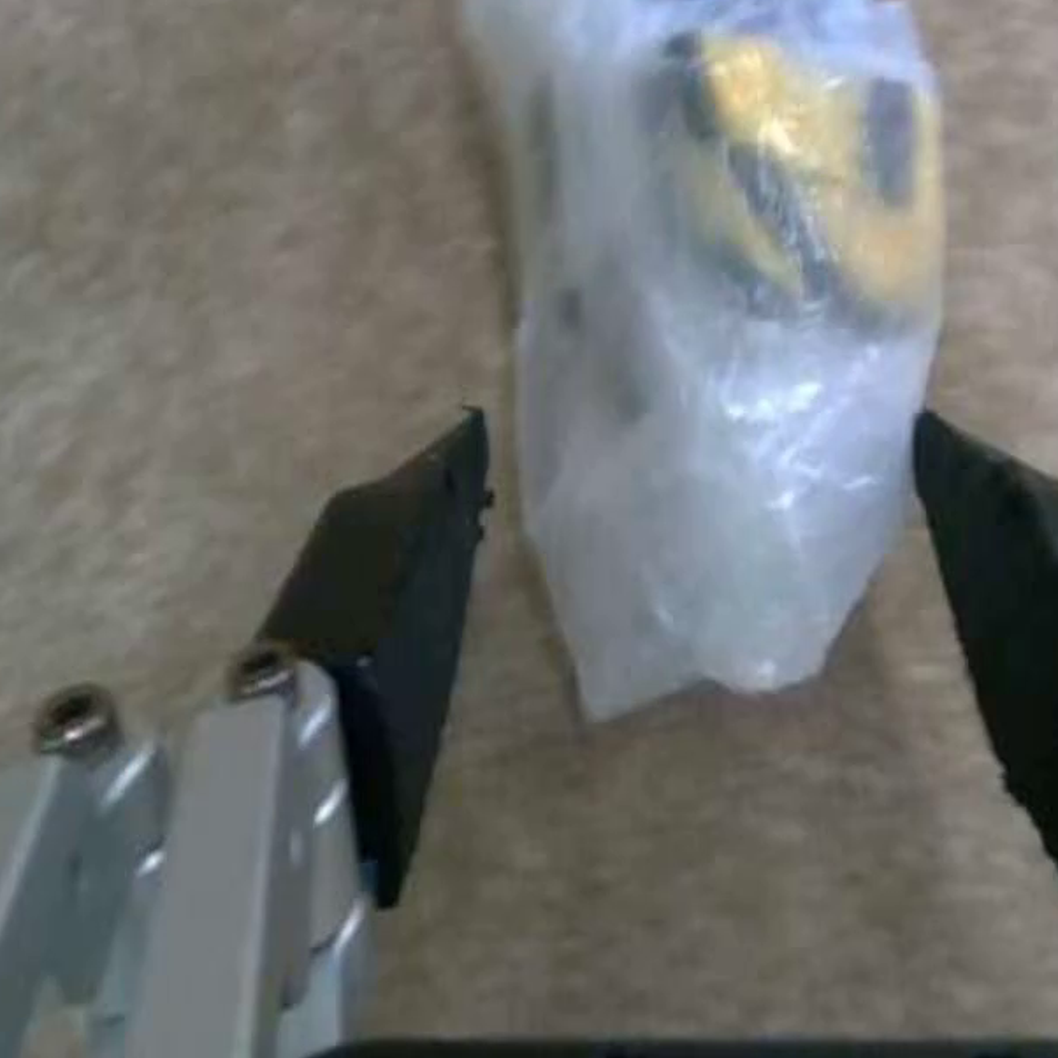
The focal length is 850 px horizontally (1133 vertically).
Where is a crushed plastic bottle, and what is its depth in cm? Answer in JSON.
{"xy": [730, 376], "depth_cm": 12.0}
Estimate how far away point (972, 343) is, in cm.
16.1
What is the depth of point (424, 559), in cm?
9.9
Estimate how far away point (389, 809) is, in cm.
8.6
